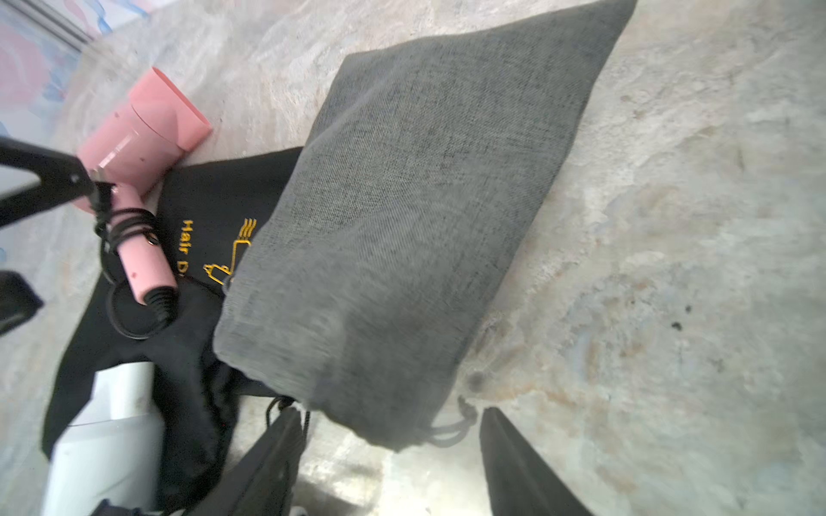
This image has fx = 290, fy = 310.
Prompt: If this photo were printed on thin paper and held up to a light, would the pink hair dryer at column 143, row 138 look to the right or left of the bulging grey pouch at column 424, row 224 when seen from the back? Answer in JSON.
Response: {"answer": "right"}

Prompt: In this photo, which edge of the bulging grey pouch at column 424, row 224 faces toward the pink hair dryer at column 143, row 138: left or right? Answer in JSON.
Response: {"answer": "left"}

